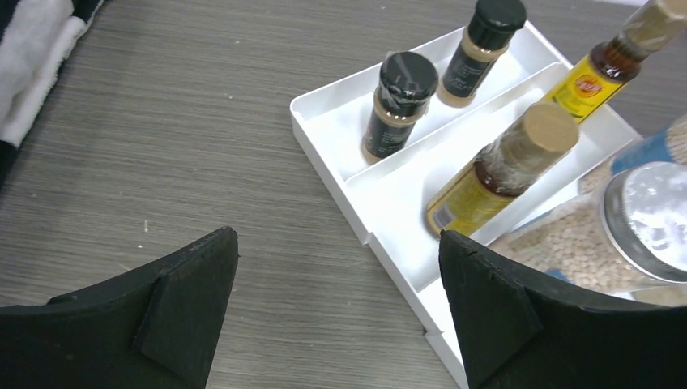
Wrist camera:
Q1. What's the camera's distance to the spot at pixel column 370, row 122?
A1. Approximately 0.286m.

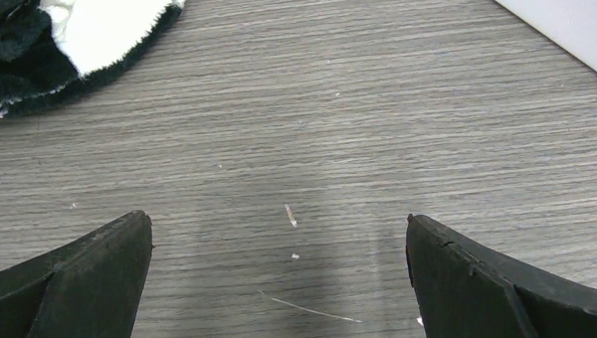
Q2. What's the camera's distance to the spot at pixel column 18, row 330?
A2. Approximately 0.073m.

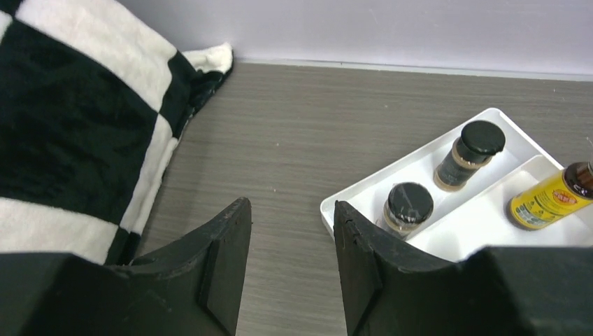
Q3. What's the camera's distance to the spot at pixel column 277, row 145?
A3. Approximately 0.444m.

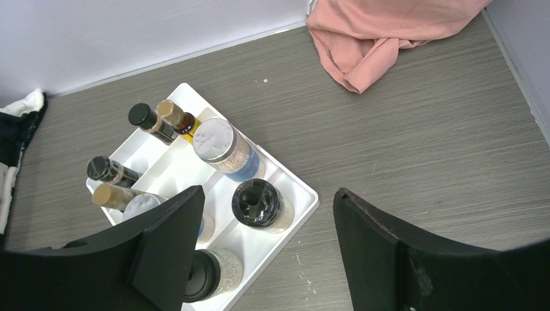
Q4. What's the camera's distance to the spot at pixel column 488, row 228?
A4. Approximately 0.380m.

